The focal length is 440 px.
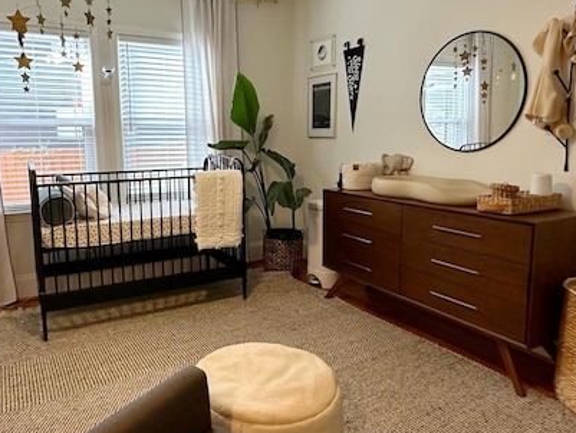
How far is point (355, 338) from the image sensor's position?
280cm

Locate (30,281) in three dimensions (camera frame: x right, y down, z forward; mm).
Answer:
(-2015, 503, 3371)

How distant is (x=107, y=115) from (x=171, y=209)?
1.08 metres

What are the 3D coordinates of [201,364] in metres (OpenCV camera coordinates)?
(-0.32, 0.55, 1.66)

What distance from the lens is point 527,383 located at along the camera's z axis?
2.40m

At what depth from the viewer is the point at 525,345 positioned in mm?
2205

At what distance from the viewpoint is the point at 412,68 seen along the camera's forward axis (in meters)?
3.24

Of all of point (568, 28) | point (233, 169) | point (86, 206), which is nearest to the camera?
point (568, 28)

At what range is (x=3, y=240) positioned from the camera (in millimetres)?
3140

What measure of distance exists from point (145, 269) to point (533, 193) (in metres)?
2.79

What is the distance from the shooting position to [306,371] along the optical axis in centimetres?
163

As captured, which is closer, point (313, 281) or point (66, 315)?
point (66, 315)

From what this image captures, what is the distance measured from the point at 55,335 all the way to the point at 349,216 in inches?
82.3

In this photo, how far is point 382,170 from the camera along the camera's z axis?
10.8 feet

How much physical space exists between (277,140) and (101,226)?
84.9 inches

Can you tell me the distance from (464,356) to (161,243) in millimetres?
2210

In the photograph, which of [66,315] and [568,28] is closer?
[568,28]

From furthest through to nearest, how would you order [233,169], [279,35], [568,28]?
1. [279,35]
2. [233,169]
3. [568,28]

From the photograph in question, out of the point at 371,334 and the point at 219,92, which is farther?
the point at 219,92

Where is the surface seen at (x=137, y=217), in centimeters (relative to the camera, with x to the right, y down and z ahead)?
(-104, 1, 298)

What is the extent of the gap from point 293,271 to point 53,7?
9.49ft

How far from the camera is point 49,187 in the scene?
8.96ft

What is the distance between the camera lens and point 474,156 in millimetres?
2901
